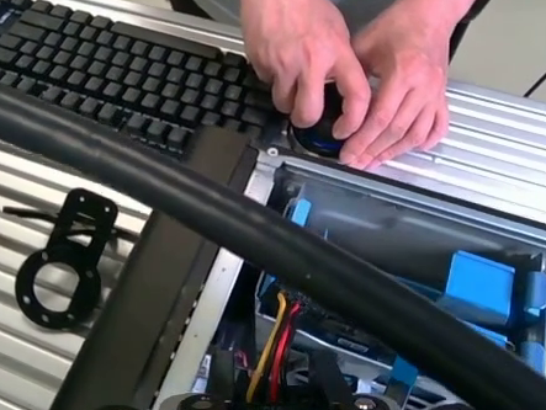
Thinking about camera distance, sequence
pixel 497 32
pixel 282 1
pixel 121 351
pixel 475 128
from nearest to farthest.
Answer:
pixel 121 351
pixel 282 1
pixel 475 128
pixel 497 32

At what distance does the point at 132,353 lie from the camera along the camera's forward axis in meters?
0.182

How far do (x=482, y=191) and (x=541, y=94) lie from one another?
1.476 m

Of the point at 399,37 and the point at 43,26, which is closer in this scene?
the point at 399,37

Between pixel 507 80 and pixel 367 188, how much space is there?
1674 millimetres

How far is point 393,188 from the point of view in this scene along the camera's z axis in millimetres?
222

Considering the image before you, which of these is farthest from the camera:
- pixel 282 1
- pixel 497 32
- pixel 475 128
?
pixel 497 32

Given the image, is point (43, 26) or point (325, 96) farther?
point (43, 26)

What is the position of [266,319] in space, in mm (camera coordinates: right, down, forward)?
(-3, 48, 204)

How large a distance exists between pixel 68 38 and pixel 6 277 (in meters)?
0.237

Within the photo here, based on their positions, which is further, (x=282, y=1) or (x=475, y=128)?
(x=475, y=128)

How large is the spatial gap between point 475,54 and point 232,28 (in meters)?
1.458

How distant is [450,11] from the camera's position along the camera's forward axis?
39.4 centimetres

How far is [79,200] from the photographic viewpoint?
35.7cm

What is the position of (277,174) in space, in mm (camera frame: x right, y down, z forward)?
(2, -15, 228)

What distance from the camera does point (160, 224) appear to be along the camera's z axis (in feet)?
0.686

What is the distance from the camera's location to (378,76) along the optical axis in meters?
0.406

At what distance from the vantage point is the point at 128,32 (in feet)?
1.530

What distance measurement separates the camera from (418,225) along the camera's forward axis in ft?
0.772

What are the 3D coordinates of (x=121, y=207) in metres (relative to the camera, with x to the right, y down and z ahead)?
(-0.131, 0.002, 0.409)

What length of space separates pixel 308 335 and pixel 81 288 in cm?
21.7

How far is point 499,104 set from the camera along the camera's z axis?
1.574 ft

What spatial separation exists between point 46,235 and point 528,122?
44.8 centimetres
